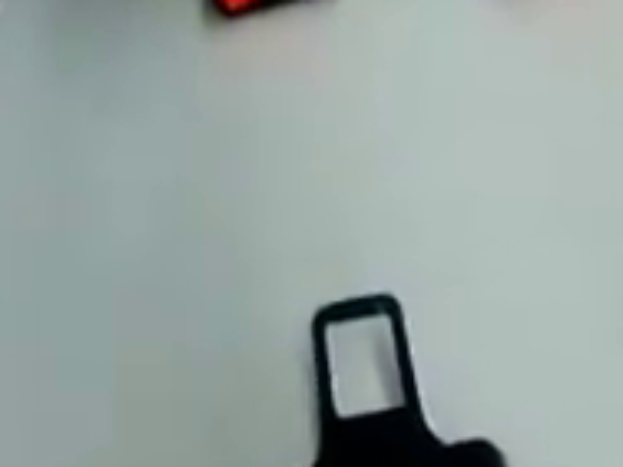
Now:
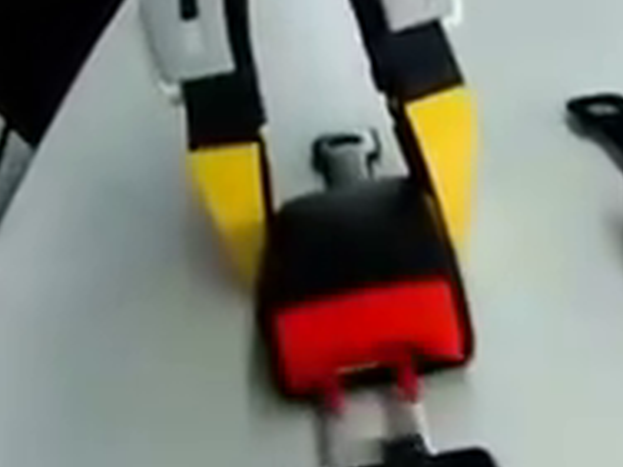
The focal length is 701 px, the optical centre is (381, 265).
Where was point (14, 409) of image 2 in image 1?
[40, 63]
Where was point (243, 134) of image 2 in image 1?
out of view
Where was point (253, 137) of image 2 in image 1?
out of view
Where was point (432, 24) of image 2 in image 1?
out of view
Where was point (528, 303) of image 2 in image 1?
out of view
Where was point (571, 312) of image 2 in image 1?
out of view
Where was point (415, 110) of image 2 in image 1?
out of view
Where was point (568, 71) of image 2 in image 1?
out of view
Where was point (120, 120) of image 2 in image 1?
out of view
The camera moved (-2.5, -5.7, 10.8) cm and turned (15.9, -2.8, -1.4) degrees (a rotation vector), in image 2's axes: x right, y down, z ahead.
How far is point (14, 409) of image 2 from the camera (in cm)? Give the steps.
Match in image 1: (40, 63)
Lens distortion: too large to triangulate
Depth by eye ~ 19.0 cm
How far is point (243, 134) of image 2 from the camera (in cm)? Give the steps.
Match in image 1: out of view, so can't triangulate
Depth by eye ~ 19.7 cm
